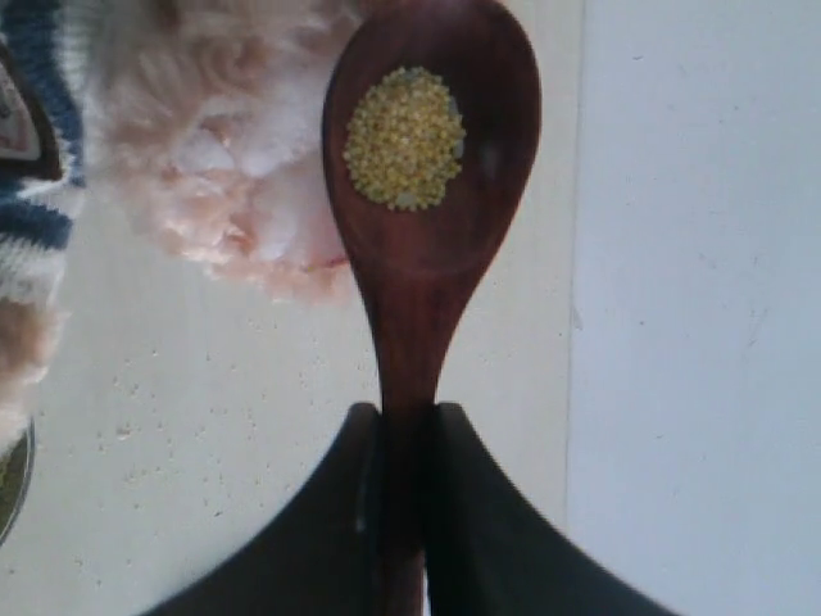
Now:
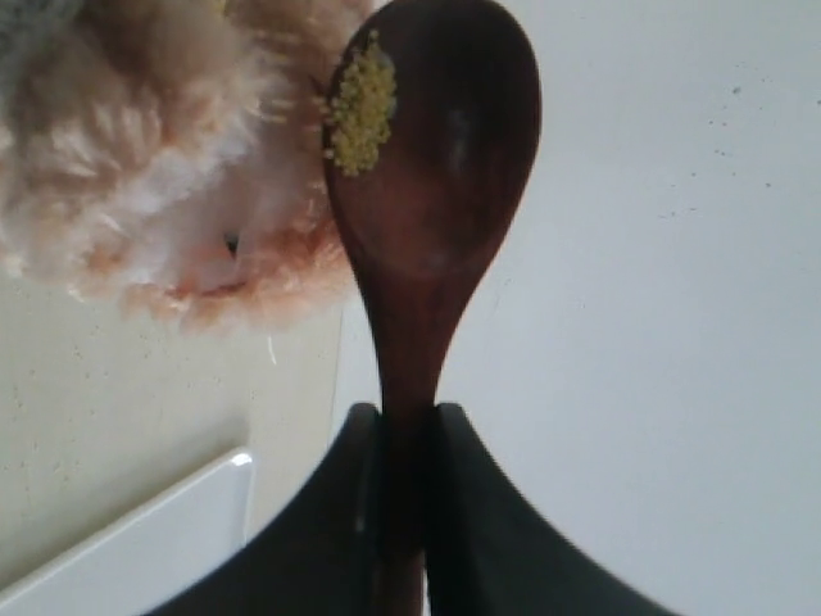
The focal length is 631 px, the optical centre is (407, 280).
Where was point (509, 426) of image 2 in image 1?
[783, 490]
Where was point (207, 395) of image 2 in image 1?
hidden
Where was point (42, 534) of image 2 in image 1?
hidden
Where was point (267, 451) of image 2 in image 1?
hidden
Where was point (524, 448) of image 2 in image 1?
[805, 518]
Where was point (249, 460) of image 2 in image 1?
hidden
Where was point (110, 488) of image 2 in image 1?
hidden
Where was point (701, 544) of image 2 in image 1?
out of view
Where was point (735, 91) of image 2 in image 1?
out of view
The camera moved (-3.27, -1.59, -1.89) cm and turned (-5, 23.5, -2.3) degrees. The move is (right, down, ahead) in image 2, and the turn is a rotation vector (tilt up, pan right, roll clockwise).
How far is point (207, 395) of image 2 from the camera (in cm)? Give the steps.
Same point in image 1: hidden, so can't triangulate
Depth ≈ 46.0 cm
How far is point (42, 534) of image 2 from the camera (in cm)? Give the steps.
Same point in image 1: hidden, so can't triangulate
Depth ≈ 36.0 cm
